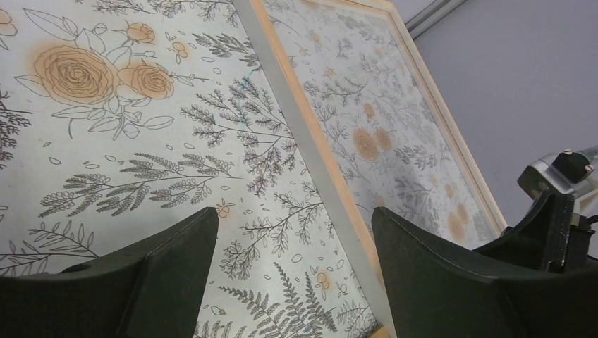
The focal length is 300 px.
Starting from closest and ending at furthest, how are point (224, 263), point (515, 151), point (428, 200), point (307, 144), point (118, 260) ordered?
1. point (118, 260)
2. point (224, 263)
3. point (307, 144)
4. point (428, 200)
5. point (515, 151)

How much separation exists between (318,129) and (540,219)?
6.77 inches

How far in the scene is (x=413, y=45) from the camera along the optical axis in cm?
49.7

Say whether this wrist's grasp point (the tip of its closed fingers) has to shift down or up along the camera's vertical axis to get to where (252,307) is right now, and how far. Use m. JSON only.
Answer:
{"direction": "down", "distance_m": 0.067}

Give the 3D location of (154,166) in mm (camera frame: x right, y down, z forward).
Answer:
(-89, -3, 184)

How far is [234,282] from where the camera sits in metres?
0.189

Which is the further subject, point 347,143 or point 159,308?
point 347,143

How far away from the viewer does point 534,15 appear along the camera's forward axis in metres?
0.460

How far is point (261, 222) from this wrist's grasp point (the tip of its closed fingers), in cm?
7.5

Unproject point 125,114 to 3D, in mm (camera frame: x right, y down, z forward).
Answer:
(-107, -36, 185)

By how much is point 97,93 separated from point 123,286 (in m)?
0.154

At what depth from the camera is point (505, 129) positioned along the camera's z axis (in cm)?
50.5

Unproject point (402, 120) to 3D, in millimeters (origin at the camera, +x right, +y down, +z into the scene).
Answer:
(140, -72, 416)

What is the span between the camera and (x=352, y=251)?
0.847 ft

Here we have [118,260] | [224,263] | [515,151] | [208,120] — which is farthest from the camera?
[515,151]

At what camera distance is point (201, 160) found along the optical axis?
20.5 cm

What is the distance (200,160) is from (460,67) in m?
0.519

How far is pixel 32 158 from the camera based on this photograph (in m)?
0.148

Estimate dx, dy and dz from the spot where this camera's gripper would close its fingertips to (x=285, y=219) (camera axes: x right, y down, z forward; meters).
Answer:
(-0.009, 0.017, 0.083)

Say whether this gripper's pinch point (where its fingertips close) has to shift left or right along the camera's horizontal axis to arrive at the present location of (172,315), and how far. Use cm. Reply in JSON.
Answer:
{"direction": "left", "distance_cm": 3.8}

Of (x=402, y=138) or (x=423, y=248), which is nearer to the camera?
(x=423, y=248)

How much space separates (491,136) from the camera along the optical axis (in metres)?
0.519

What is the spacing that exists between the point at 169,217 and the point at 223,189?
0.041 meters

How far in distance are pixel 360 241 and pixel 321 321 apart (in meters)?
0.073

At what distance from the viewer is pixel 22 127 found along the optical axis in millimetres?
150

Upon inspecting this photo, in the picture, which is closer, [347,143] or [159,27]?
[159,27]

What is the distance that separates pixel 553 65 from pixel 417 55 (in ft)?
0.646
